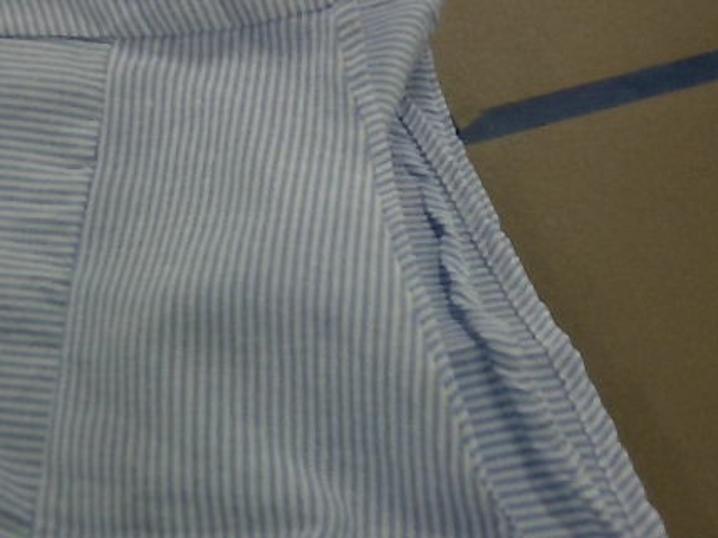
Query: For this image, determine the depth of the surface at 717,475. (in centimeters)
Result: About 18.3 centimeters.
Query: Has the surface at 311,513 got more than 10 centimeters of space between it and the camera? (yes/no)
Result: yes
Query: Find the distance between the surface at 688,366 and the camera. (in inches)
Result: About 7.6 inches from the camera.
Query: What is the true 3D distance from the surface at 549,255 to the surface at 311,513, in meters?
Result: About 0.092 meters, straight-line.
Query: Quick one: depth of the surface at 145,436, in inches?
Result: That's 6.6 inches.
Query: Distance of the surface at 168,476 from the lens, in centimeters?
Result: Looks like 16.3 centimeters.
